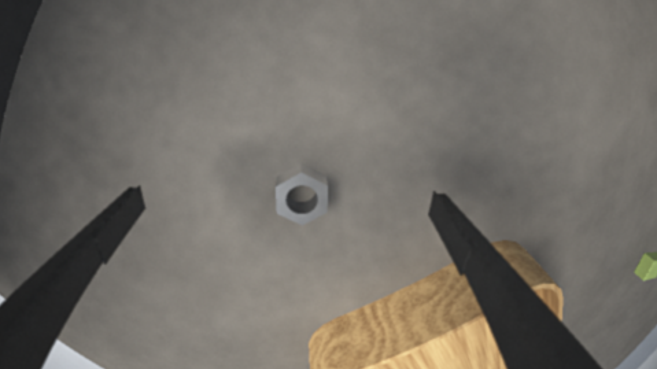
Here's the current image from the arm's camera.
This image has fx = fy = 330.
Input: Depth check: which is nearer the camera, the block at (649,265) or the tray at (410,327)?
1: the tray
2: the block
Output: 1
Input: depth from camera for point (406,218)
1: 409 mm
2: 190 mm
Output: 2
Input: Can you tell how far the nut at (302,207) is from the camera?
1: 60 mm
2: 173 mm
3: 102 mm
Output: 2
Input: Relative to the camera, is point (634,33) farther off than point (4,250)?
1: No
2: Yes
Output: 1
Input: Which is nearer in depth, point (366,141) or point (561,185)?
1: point (561,185)
2: point (366,141)
Output: 2
Input: Say the depth of point (377,126).
1: 106 mm
2: 259 mm
3: 165 mm
Output: 3
Input: In the actual world, the tray at (410,327) is how far from the block at (649,265)?
1: 319 mm
2: 164 mm
Output: 1
Input: Depth reading at point (298,229)?
1: 355 mm
2: 186 mm
Output: 2
